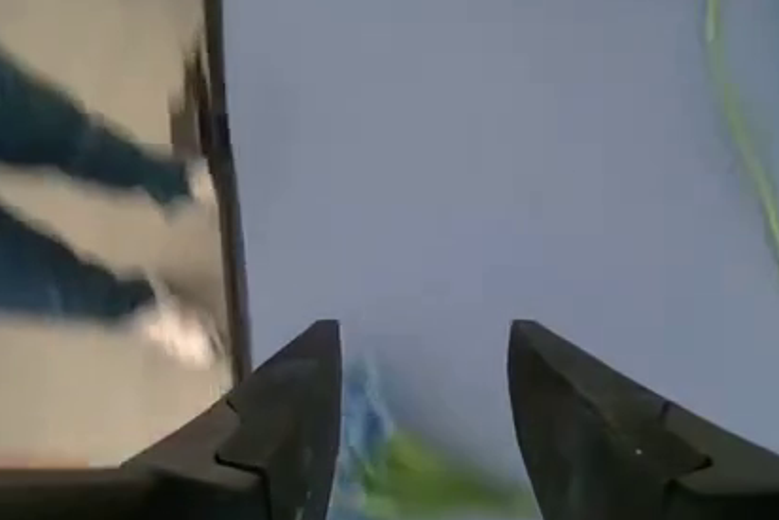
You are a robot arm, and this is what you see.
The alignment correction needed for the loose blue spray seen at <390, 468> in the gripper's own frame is 2mm right and 229mm down.
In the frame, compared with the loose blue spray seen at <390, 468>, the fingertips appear higher.
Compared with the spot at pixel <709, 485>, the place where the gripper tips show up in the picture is higher.
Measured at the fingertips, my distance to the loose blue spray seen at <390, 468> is 328mm.
